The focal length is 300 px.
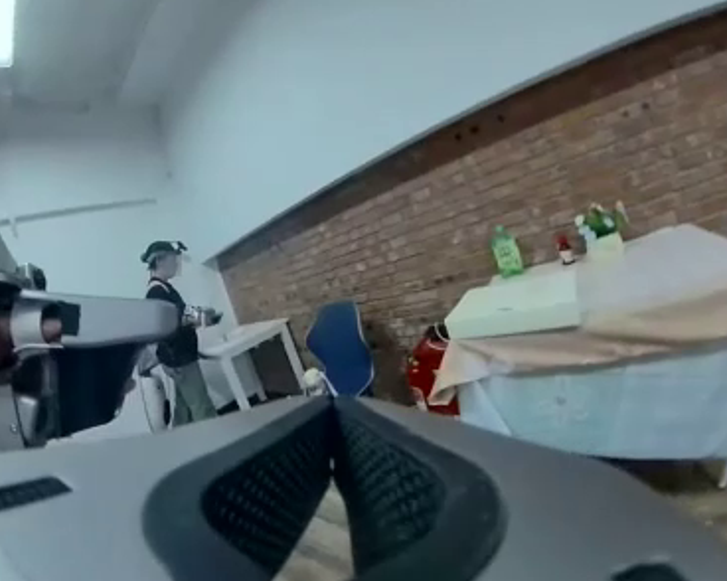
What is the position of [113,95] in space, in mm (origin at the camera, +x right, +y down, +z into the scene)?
(-2360, -1776, 1882)

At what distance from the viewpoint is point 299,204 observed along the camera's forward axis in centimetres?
164.9

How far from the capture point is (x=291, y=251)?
1.94m

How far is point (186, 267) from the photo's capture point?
2.43 m

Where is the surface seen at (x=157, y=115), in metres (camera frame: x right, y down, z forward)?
(-2.136, -1.764, 2.329)

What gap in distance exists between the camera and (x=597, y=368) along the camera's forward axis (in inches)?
23.81

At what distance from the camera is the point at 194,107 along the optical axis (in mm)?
1954

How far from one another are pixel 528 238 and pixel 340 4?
55.97 inches

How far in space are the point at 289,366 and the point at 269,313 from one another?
446mm

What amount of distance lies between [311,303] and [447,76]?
1.51 metres

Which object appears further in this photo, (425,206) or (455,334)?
(425,206)

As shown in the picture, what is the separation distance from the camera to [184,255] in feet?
7.96

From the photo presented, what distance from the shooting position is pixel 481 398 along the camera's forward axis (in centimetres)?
78.0

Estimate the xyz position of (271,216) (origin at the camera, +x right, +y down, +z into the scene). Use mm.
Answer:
(-569, -454, 1748)

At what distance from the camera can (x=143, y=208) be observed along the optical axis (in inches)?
87.32

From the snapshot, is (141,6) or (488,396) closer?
(488,396)

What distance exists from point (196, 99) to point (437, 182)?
2.10m

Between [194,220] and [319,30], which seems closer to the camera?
[319,30]

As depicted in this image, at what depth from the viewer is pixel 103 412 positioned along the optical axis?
0.16 metres

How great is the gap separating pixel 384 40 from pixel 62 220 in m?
2.68

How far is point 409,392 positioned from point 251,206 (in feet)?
5.01

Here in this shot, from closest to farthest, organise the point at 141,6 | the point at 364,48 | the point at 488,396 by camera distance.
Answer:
the point at 488,396
the point at 364,48
the point at 141,6

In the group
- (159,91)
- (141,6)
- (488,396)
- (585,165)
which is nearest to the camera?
(488,396)
